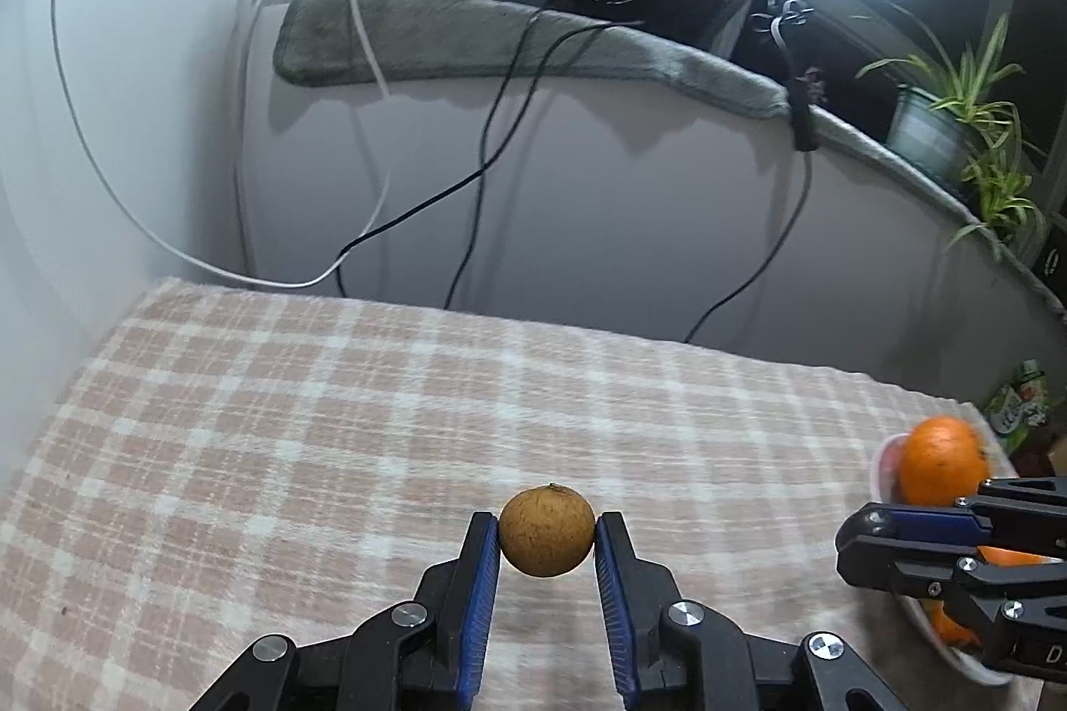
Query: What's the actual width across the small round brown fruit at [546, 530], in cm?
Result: around 2.4 centimetres
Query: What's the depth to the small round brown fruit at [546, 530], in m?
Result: around 0.111 metres
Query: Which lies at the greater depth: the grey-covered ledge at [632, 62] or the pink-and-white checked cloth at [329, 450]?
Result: the grey-covered ledge
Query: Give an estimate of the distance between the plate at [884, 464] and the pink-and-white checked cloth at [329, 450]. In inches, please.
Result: around 11.5 inches
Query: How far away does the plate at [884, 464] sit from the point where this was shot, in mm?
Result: around 219 millimetres
